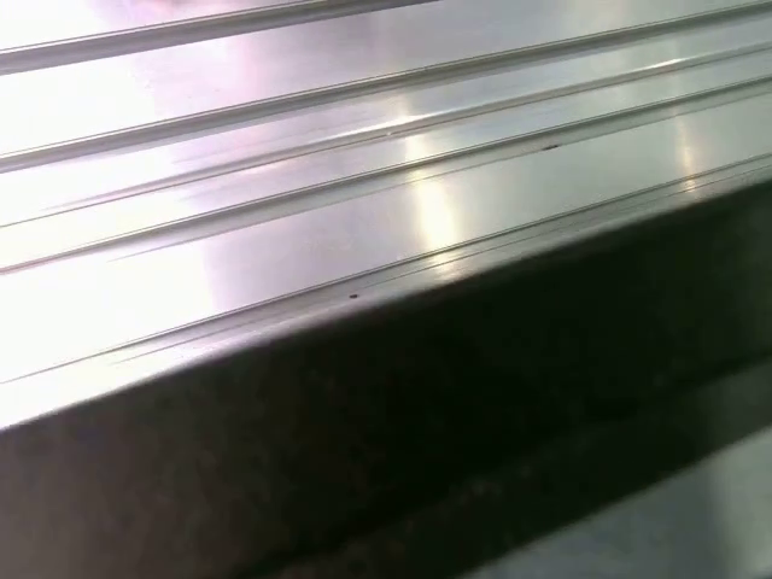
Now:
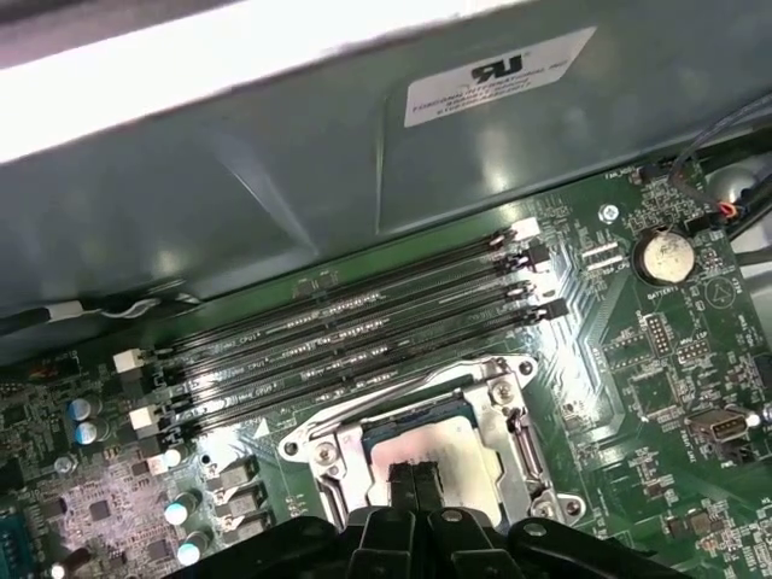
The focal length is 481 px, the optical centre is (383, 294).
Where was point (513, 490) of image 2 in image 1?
out of view
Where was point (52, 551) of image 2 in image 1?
out of view
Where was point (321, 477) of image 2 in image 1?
out of view
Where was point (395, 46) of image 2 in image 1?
moved
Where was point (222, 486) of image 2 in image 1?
out of view
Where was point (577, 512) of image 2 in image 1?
out of view
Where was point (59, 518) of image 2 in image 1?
out of view
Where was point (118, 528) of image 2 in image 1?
out of view
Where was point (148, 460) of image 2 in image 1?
out of view
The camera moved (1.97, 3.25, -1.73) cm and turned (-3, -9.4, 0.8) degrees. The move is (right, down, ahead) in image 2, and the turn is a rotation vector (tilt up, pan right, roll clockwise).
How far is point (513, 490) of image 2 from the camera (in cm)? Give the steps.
Match in image 1: out of view, so can't triangulate
Depth by eye: about 17.4 cm
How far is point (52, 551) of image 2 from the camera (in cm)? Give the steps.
Match in image 1: out of view, so can't triangulate
Depth by eye: about 17.5 cm
